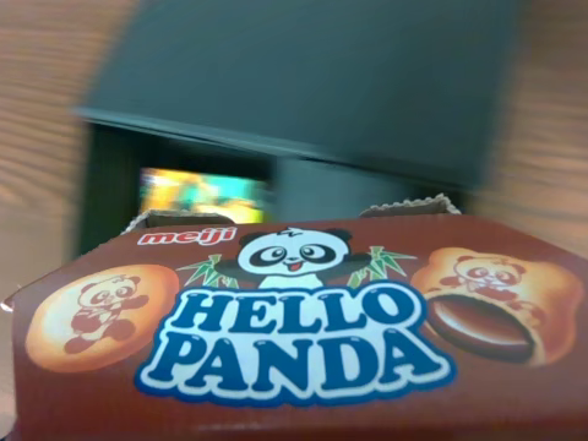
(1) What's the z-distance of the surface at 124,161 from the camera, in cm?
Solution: 23.5 cm.
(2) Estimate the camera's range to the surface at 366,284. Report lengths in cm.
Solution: 7.8 cm.
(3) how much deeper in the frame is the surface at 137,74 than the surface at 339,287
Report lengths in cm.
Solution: 12.7 cm.
